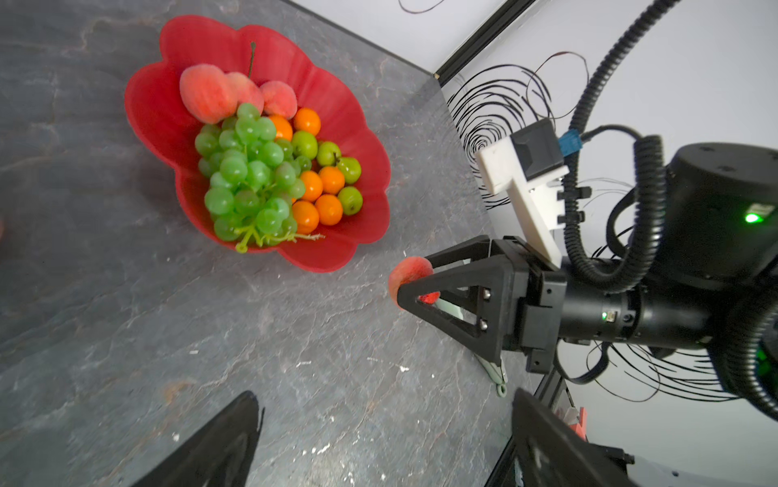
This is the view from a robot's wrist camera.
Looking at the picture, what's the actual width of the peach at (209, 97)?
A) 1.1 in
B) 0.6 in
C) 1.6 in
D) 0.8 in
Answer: C
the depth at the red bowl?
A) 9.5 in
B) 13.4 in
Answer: A
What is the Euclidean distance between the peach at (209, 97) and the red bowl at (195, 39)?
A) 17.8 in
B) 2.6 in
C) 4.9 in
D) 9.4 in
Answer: B
